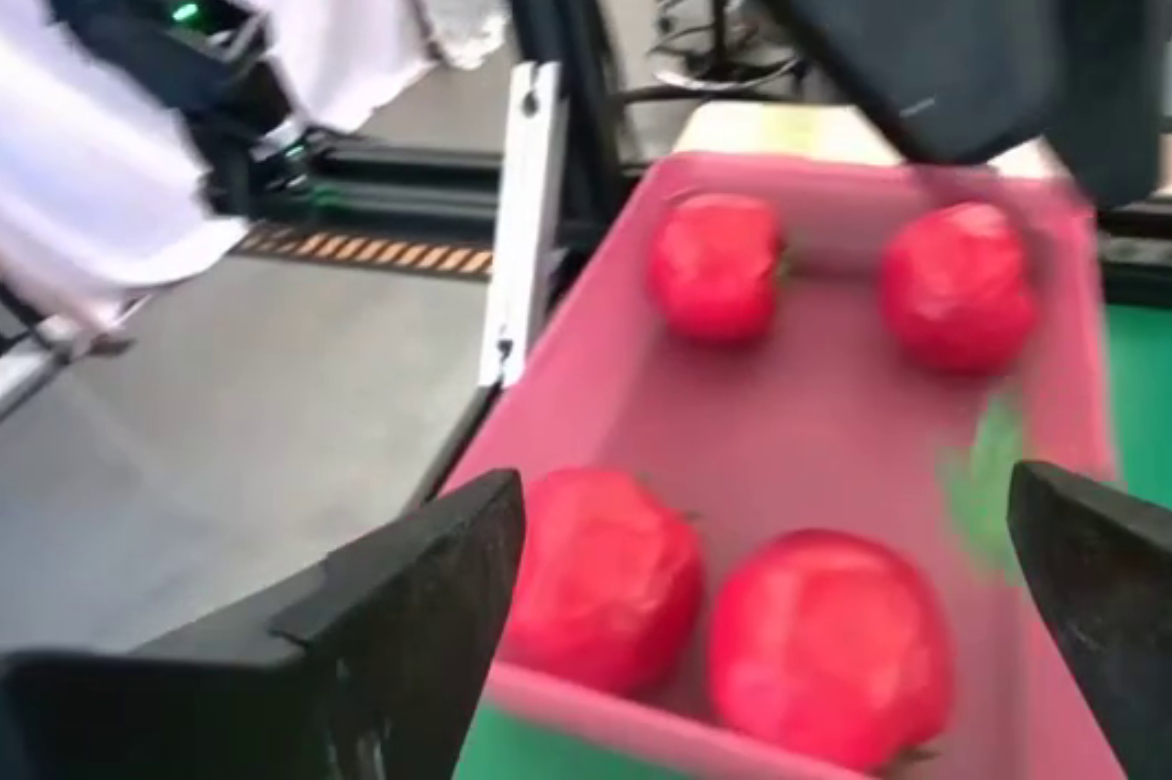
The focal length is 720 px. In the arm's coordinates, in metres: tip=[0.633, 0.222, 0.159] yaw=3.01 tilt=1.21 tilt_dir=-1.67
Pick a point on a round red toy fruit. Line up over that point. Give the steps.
Round red toy fruit: at (827, 633)
Spot straight below the gripper: (762, 732)
Error right in the picture ≈ 0.019 m
Error up in the picture ≈ 0.027 m
Picture right, in the arm's axes = (cos(yaw), sin(yaw)) = (cos(3.01), sin(3.01)) = (-0.991, 0.131)
Picture up, in the arm's axes = (-sin(yaw), cos(yaw)) = (-0.131, -0.991)
Move = error right × picture right + error up × picture up = 0.019 × (-0.991, 0.131) + 0.027 × (-0.131, -0.991) = (-0.022, -0.024) m
New position = tip + move = (0.633, 0.222) + (-0.022, -0.024) = (0.611, 0.198) m
Distance to move = √((-0.022)² + (-0.024)²) = 0.033 m
Lined up before moving (within 0.02 m)? 0.033 ≥ 0.02, so no
